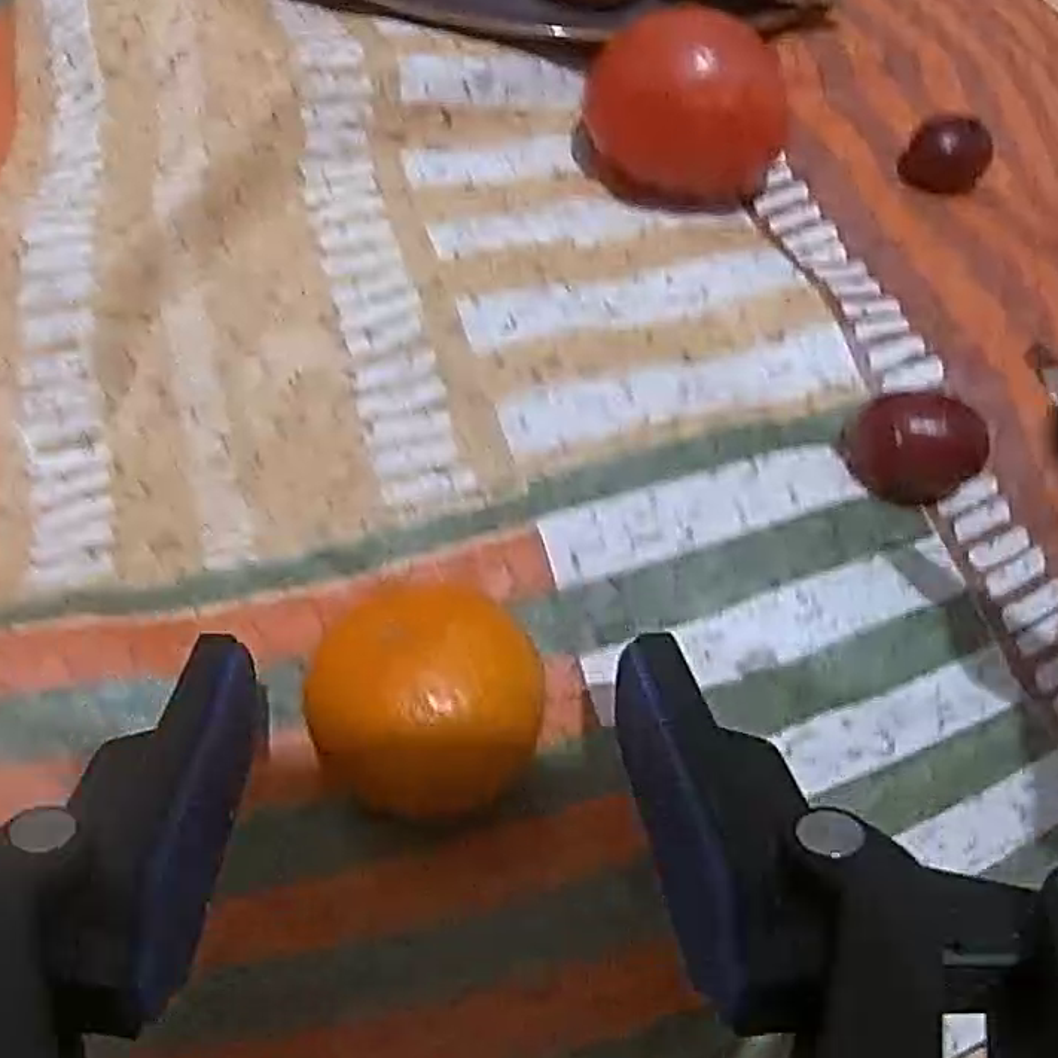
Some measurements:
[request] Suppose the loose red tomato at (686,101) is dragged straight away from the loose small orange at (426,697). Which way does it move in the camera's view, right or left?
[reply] right
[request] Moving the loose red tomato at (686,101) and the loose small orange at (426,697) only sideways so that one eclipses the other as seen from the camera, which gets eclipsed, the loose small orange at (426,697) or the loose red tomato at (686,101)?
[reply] the loose red tomato
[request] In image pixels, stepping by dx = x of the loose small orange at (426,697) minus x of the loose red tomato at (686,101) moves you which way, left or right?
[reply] left
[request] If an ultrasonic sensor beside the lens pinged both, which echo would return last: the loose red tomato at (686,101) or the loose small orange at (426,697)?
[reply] the loose red tomato
